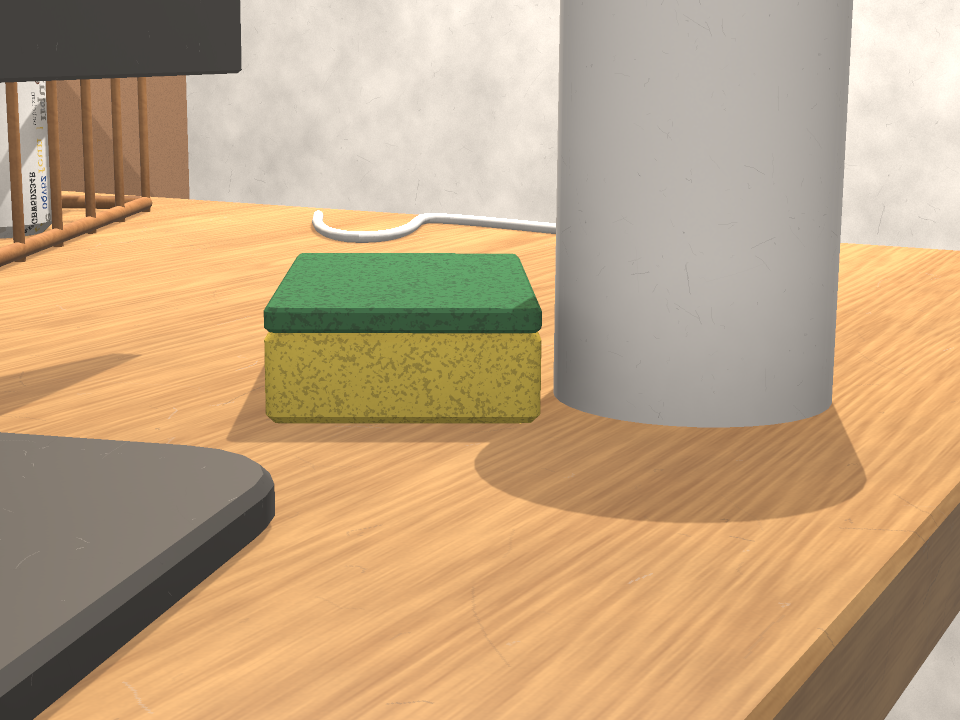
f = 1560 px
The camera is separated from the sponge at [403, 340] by 36.7 cm.
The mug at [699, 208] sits 36.1 cm from the camera.
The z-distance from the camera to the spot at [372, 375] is 36.8 cm.
